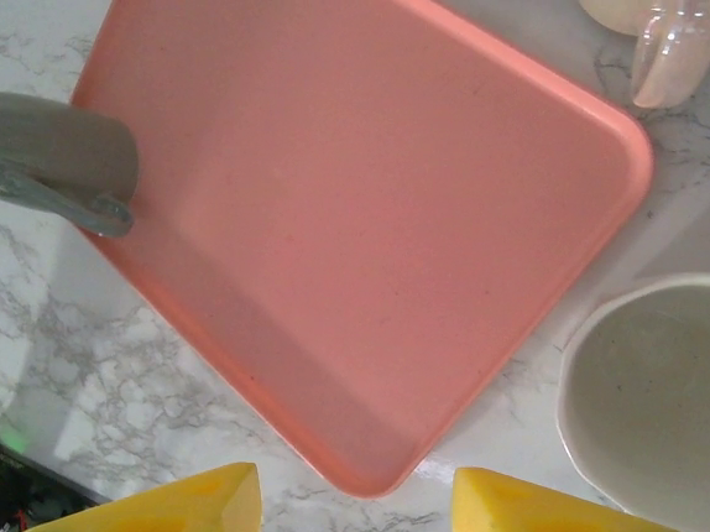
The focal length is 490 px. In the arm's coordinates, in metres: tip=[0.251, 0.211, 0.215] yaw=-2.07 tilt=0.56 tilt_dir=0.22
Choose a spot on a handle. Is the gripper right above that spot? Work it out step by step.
Handle: at (682, 31)
Where the gripper would land: (494, 358)
Error right in the image ~ 0.072 m
Error up in the image ~ 0.125 m
Image right, in the arm's axes = (cos(yaw), sin(yaw)) = (cos(-2.07), sin(-2.07)) = (-0.479, -0.878)
Image up, in the arm's axes = (-sin(yaw), cos(yaw)) = (0.878, -0.479)
Move = error right * image right + error up * image up = 0.072 * (-0.479, -0.878) + 0.125 * (0.878, -0.479) = (0.075, -0.123) m
Goal = tip + move = (0.251, 0.211) + (0.075, -0.123) = (0.326, 0.088) m
Length of the move = sqrt(0.075**2 + (-0.123)**2) = 0.144 m
Lined up (within 0.02 m)? 0.144 >= 0.02, so no
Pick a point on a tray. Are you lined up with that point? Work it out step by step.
Tray: at (376, 191)
Where the gripper would land: (494, 358)
Error right in the image ~ -0.071 m
Error up in the image ~ 0.100 m
Image right, in the arm's axes = (cos(yaw), sin(yaw)) = (cos(-2.07), sin(-2.07)) = (-0.479, -0.878)
Image up, in the arm's axes = (-sin(yaw), cos(yaw)) = (0.878, -0.479)
Move = error right * image right + error up * image up = -0.071 * (-0.479, -0.878) + 0.100 * (0.878, -0.479) = (0.122, 0.014) m
Goal = tip + move = (0.251, 0.211) + (0.122, 0.014) = (0.373, 0.225) m
Length of the move = sqrt(0.122**2 + 0.014**2) = 0.123 m
Lined up (within 0.02 m)? 0.123 >= 0.02, so no
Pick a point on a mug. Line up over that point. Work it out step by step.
Mug: at (63, 160)
Where the gripper would land: (494, 358)
Error right in the image ~ -0.272 m
Error up in the image ~ 0.127 m
Image right, in the arm's axes = (cos(yaw), sin(yaw)) = (cos(-2.07), sin(-2.07)) = (-0.479, -0.878)
Image up, in the arm's axes = (-sin(yaw), cos(yaw)) = (0.878, -0.479)
Move = error right * image right + error up * image up = -0.272 * (-0.479, -0.878) + 0.127 * (0.878, -0.479) = (0.242, 0.178) m
Goal = tip + move = (0.251, 0.211) + (0.242, 0.178) = (0.493, 0.389) m
Length of the move = sqrt(0.242**2 + 0.178**2) = 0.300 m
Lined up to begin with (within 0.02 m)? 0.300 >= 0.02, so no
